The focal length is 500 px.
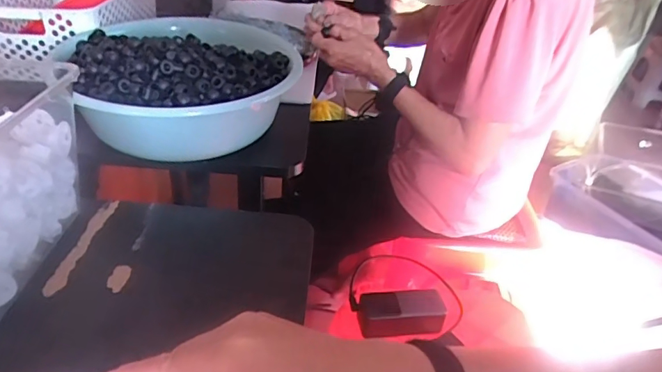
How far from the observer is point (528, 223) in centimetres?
97.6

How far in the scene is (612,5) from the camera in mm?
2134

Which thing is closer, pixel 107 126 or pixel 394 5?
pixel 107 126

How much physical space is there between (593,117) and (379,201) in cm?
166.9

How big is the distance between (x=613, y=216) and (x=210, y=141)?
1345 mm

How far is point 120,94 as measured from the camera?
543 mm

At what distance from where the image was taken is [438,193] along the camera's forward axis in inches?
34.37

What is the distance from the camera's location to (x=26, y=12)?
26.03 inches

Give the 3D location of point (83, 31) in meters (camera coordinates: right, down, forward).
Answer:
(-0.336, -0.209, 0.677)

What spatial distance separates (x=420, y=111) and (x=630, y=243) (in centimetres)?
89.6

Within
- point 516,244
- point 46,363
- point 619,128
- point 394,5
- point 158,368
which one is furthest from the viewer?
point 394,5

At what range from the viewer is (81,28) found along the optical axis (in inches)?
26.52

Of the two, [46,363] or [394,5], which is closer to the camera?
[46,363]

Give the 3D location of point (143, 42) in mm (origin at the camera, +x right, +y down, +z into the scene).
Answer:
(-219, -167, 580)

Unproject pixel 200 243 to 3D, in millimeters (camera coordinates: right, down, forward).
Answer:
(-130, 57, 490)

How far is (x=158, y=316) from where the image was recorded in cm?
41.6

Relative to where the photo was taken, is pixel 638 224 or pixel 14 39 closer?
pixel 14 39

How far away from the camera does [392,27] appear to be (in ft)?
3.209

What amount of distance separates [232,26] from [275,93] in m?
0.249

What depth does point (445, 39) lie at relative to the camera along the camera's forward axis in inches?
31.52

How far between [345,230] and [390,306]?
285 mm

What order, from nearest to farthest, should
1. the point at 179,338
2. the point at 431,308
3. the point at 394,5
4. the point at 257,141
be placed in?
the point at 179,338 → the point at 257,141 → the point at 431,308 → the point at 394,5

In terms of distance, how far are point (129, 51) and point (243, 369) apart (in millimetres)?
438
